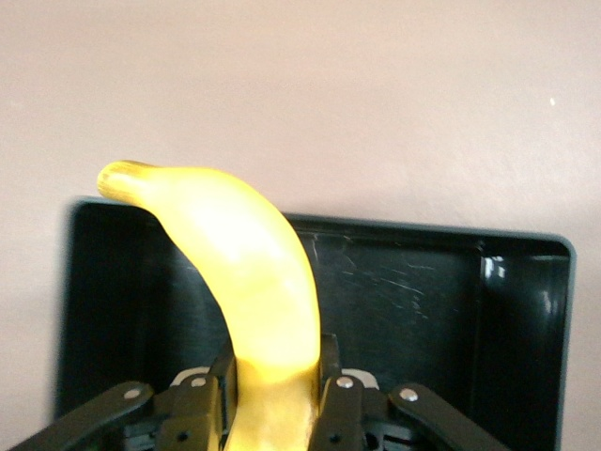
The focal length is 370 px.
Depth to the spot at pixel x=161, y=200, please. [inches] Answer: 5.4
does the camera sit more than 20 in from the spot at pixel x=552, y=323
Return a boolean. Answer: false
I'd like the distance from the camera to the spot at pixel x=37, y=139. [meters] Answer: 0.340
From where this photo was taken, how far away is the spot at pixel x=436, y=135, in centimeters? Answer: 32.0
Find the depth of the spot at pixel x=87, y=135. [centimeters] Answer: 33.7
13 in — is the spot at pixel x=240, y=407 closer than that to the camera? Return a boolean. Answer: true
